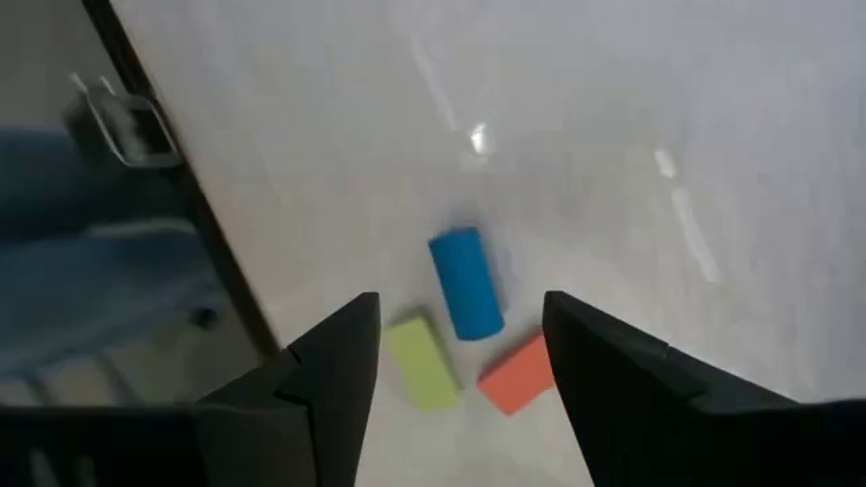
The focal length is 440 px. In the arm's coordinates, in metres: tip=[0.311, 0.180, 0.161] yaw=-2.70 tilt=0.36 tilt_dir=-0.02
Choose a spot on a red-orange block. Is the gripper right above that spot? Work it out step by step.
Red-orange block: at (517, 375)
Going straight down, the gripper lands at: (535, 220)
Error right in the image ≈ -0.005 m
Error up in the image ≈ -0.098 m
Image right, in the arm's axes = (cos(yaw), sin(yaw)) = (cos(-2.70), sin(-2.70)) = (-0.904, -0.427)
Image up, in the arm's axes = (-sin(yaw), cos(yaw)) = (0.427, -0.904)
Move = error right · image right + error up · image up = -0.005 · (-0.904, -0.427) + (-0.098) · (0.427, -0.904) = (-0.037, 0.091) m
Target = tip + move = (0.311, 0.180) + (-0.037, 0.091) = (0.274, 0.271) m
Length of the move = √((-0.037)² + 0.091²) = 0.098 m
Lined up (within 0.02 m)? 0.098 ≥ 0.02, so no
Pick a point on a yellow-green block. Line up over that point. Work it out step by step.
Yellow-green block: at (422, 364)
Going straight down, the gripper lands at: (535, 220)
Error right in the image ≈ -0.065 m
Error up in the image ≈ -0.094 m
Image right, in the arm's axes = (cos(yaw), sin(yaw)) = (cos(-2.70), sin(-2.70)) = (-0.904, -0.427)
Image up, in the arm's axes = (-sin(yaw), cos(yaw)) = (0.427, -0.904)
Move = error right · image right + error up · image up = -0.065 · (-0.904, -0.427) + (-0.094) · (0.427, -0.904) = (0.019, 0.113) m
Target = tip + move = (0.311, 0.180) + (0.019, 0.113) = (0.330, 0.293) m
Length of the move = √(0.019² + 0.113²) = 0.115 m
Lined up already (within 0.02 m)? 0.115 ≥ 0.02, so no
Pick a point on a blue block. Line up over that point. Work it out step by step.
Blue block: at (467, 283)
Going straight down, the gripper lands at: (535, 220)
Error right in the image ≈ -0.034 m
Error up in the image ≈ -0.034 m
Image right, in the arm's axes = (cos(yaw), sin(yaw)) = (cos(-2.70), sin(-2.70)) = (-0.904, -0.427)
Image up, in the arm's axes = (-sin(yaw), cos(yaw)) = (0.427, -0.904)
Move = error right · image right + error up · image up = -0.034 · (-0.904, -0.427) + (-0.034) · (0.427, -0.904) = (0.016, 0.045) m
Target = tip + move = (0.311, 0.180) + (0.016, 0.045) = (0.327, 0.225) m
Length of the move = √(0.016² + 0.045²) = 0.048 m
Lined up already (within 0.02 m)? 0.048 ≥ 0.02, so no
